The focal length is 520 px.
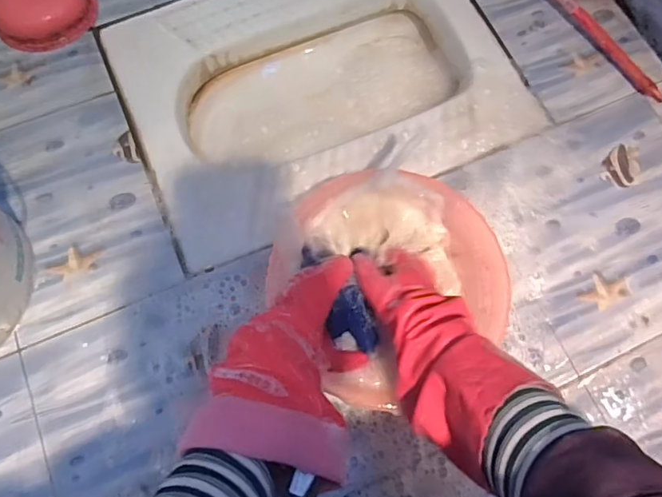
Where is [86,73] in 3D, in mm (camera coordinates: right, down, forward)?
(-354, -256, 738)

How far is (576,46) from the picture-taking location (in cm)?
75.7

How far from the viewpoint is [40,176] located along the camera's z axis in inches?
27.16

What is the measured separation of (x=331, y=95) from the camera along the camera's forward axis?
861mm

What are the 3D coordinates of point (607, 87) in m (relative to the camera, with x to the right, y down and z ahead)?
(0.412, -0.241, 0.752)

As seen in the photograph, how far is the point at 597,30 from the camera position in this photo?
72.8 centimetres

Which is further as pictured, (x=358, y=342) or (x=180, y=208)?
(x=180, y=208)

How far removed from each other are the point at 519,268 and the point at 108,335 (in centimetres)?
51.9

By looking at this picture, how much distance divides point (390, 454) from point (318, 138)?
18.70 inches

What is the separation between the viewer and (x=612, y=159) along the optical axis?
0.711m

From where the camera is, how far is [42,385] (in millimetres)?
621

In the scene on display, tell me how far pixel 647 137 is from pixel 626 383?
34.4 cm

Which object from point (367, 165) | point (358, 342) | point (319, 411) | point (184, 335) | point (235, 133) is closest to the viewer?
point (319, 411)

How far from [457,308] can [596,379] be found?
0.265m

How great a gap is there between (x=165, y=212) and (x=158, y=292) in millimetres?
108

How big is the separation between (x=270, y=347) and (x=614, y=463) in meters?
0.246

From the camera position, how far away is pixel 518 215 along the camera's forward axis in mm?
688

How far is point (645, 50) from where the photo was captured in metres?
0.758

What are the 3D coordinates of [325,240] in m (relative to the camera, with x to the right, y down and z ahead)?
(-0.007, -0.011, 0.620)

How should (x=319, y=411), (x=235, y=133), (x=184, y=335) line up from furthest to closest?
(x=235, y=133) > (x=184, y=335) > (x=319, y=411)

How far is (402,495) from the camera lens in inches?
23.57

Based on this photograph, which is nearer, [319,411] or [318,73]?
[319,411]

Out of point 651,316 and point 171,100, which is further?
point 171,100
